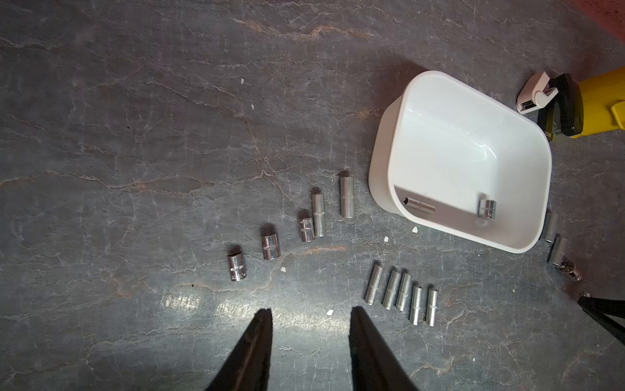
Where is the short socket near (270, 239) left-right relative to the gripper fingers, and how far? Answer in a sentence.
It's 4.3 cm left.
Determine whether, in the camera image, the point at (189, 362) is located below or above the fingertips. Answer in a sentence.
In the camera image, the point at (189, 362) is below the fingertips.
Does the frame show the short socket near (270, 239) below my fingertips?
No.
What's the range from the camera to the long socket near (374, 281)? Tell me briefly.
28.3 cm or so.
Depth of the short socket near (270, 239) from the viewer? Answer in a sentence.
It's 23.9 cm away.
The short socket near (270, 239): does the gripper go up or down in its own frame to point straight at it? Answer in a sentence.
Move down.
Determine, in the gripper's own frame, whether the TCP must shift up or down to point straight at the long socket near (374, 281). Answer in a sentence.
Move down.
